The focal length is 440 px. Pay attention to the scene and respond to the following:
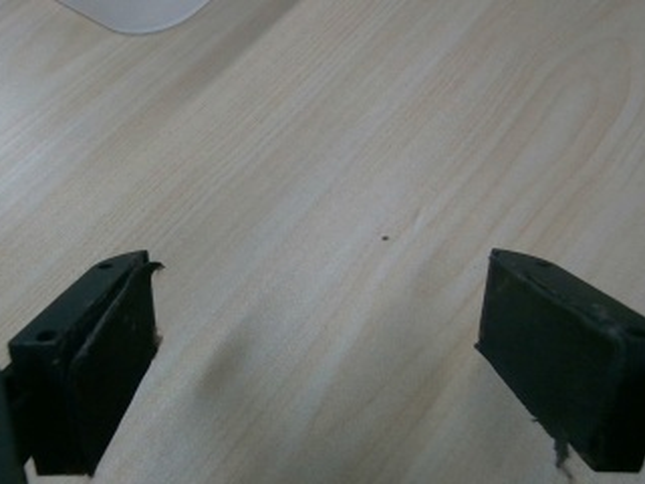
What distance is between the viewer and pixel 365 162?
0.497ft

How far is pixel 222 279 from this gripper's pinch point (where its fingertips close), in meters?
0.038

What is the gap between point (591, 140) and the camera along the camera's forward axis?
0.496ft

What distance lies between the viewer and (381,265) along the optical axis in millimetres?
135

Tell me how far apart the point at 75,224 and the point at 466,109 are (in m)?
0.143

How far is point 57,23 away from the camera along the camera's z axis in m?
0.193

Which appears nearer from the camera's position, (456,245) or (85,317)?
(85,317)

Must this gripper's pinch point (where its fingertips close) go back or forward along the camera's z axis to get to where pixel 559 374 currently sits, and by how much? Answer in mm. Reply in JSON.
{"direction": "back", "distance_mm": 37}

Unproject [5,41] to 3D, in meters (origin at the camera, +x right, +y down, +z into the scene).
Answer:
(-0.147, -0.093, 0.189)

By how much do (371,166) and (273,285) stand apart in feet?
0.174

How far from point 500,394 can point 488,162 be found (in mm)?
73

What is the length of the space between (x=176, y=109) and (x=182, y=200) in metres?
0.042

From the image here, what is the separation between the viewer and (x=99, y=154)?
0.158m

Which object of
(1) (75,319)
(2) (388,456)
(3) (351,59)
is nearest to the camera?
(1) (75,319)

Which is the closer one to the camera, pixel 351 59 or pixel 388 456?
pixel 388 456

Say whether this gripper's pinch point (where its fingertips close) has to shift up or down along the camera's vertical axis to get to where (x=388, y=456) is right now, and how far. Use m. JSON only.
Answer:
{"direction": "down", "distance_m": 0.047}

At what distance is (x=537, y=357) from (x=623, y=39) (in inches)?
5.79

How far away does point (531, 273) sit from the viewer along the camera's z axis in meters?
0.086

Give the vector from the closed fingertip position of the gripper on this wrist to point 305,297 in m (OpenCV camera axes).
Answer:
(-0.005, 0.009, 0.017)

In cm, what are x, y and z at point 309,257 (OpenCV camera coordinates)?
(-0.4, 0.5, 13.7)

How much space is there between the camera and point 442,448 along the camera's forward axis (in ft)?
0.371

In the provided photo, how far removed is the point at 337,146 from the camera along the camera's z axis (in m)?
0.155

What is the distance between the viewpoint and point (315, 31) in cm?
18.0

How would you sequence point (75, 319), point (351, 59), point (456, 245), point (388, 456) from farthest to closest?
point (351, 59) > point (456, 245) > point (388, 456) > point (75, 319)

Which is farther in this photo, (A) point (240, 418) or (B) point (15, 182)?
(B) point (15, 182)

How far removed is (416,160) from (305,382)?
81mm

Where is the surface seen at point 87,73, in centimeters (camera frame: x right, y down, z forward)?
(-10.0, -7.2, 17.7)
